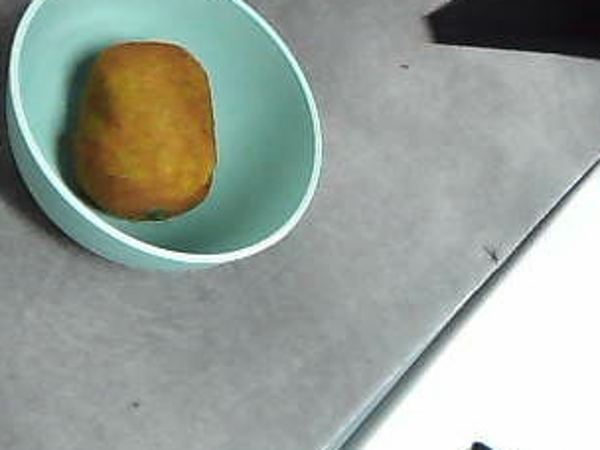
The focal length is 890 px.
### Work out how far the small brown oval fruit at (147,156) is from the bowl at (103,4). [cm]
6.7 centimeters

### What's the depth to the bowl? [cm]
34.8 centimeters

### the small brown oval fruit how wide
[cm]
5.2 centimeters

### If I'm looking through this camera, how far away is the small brown oval fruit? [cm]
32.7 centimeters

